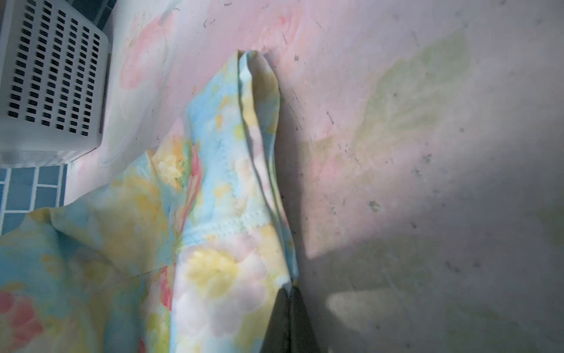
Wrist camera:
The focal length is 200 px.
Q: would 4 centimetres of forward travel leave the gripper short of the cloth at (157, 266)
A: yes
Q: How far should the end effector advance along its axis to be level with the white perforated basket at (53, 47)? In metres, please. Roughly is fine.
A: 0.28 metres
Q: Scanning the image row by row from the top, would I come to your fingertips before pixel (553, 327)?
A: yes
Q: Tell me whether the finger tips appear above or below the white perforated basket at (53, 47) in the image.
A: below
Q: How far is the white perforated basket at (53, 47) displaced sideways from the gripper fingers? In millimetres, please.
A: left by 330 millimetres
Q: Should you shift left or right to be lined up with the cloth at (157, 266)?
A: left
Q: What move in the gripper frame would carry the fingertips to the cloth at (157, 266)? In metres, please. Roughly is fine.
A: left by 0.10 metres, down by 0.04 metres, forward by 0.05 metres
